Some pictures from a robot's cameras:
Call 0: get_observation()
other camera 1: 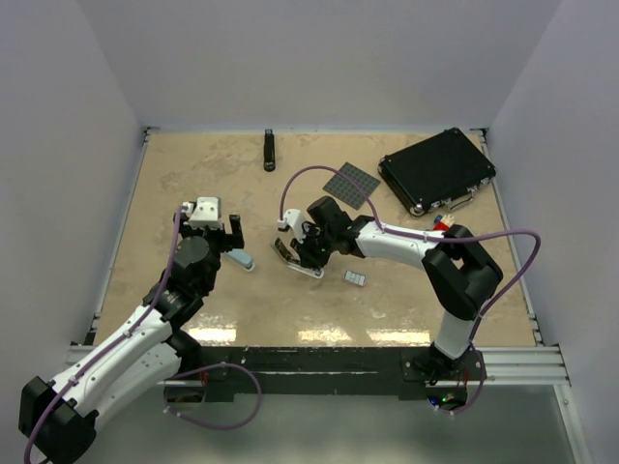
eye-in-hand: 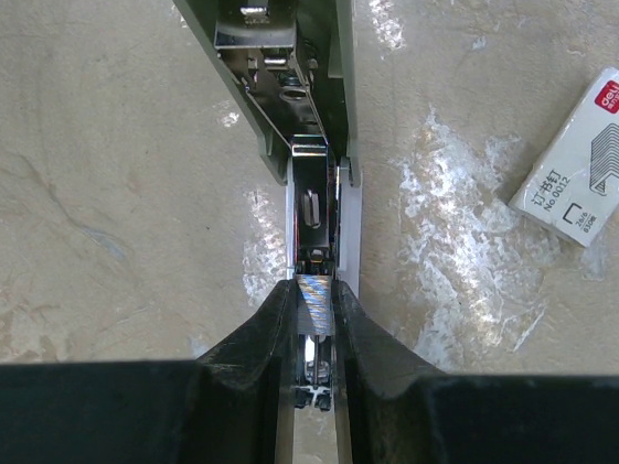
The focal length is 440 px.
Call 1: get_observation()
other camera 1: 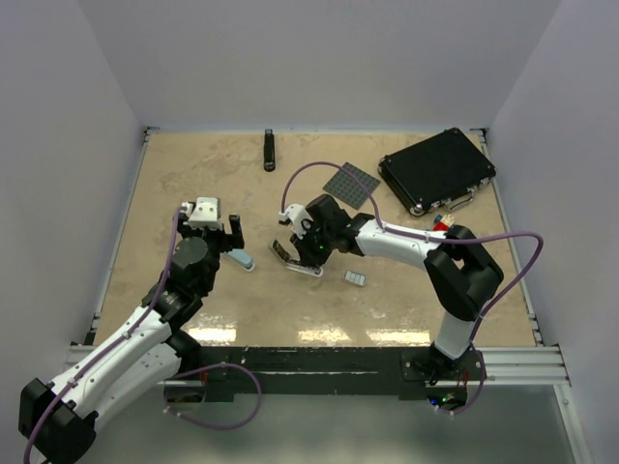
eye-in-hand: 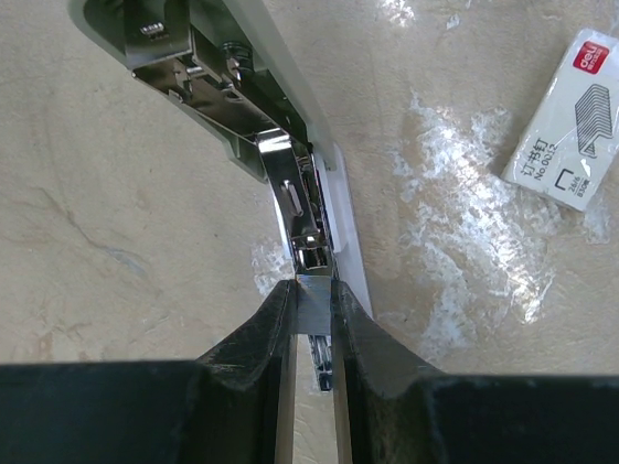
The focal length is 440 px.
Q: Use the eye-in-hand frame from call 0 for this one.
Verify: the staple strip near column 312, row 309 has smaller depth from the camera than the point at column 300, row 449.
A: Yes
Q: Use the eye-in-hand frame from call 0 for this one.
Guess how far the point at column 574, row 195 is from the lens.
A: Measured from the camera, the point at column 574, row 195 is 14.6cm away.
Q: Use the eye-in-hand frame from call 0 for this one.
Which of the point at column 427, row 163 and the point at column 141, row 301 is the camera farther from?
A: For the point at column 427, row 163 versus the point at column 141, row 301, the deeper object is the point at column 141, row 301.
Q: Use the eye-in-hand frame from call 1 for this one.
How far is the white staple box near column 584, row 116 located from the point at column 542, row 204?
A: In the real scene, the white staple box near column 584, row 116 and the point at column 542, row 204 are separated by 3.6cm, point to point.
